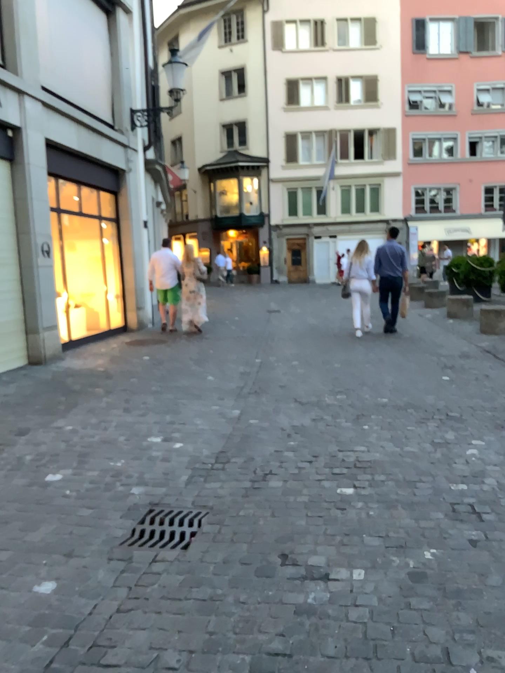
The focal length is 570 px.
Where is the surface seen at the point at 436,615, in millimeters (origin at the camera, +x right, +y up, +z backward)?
(690, -1066, -2107)

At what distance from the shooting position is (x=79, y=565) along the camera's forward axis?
261cm

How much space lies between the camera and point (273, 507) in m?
3.14

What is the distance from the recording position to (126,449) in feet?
13.7

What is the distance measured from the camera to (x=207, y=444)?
4.28 m

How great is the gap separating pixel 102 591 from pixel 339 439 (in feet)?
7.37

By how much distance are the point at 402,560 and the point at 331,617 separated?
53 centimetres

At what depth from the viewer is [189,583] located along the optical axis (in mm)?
2422

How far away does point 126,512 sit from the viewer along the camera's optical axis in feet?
10.4

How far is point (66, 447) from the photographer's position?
13.8 feet

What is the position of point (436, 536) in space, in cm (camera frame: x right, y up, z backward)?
(88, -99, -269)

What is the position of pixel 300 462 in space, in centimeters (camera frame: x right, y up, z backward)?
(33, -90, -379)

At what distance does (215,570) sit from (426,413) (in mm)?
2772

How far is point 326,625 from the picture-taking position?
2078 mm

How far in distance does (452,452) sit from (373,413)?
1.07 m

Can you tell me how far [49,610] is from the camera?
2.28m
